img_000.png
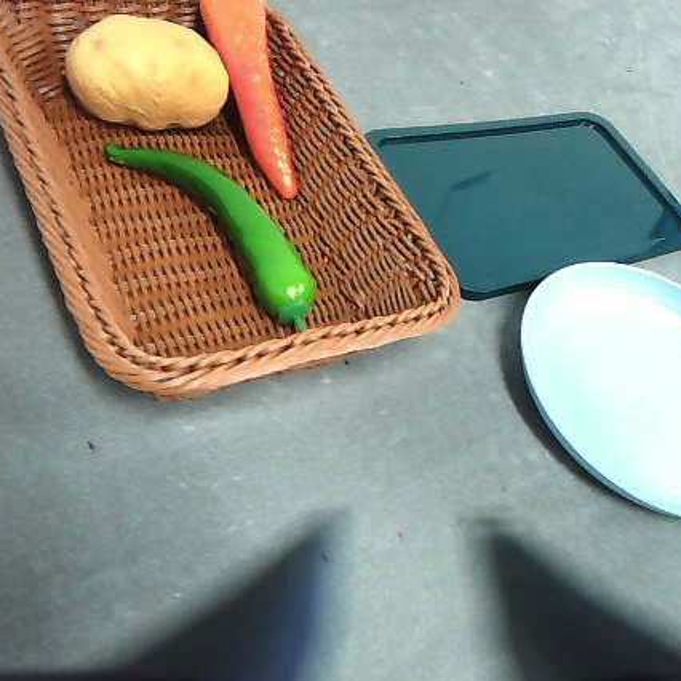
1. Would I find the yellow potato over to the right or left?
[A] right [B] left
B
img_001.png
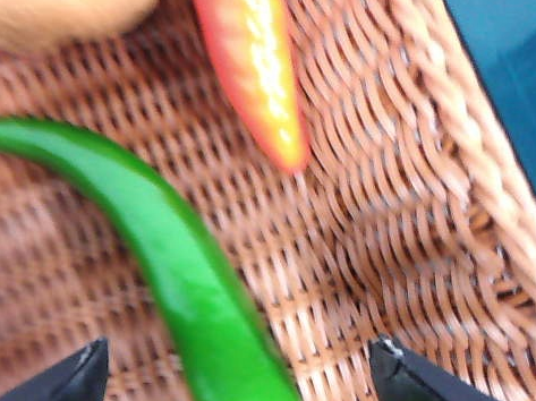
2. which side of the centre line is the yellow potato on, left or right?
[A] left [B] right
A
